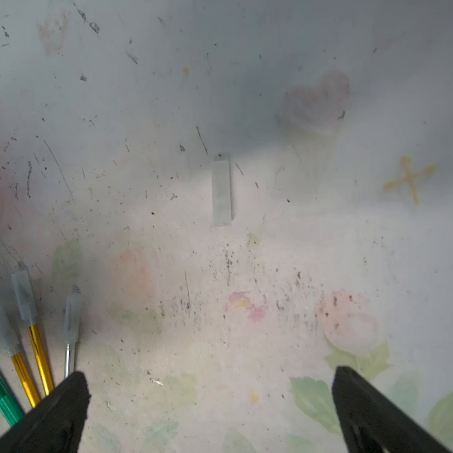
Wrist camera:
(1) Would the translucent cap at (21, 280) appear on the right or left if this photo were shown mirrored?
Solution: right
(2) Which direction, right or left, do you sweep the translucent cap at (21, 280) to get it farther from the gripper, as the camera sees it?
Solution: left
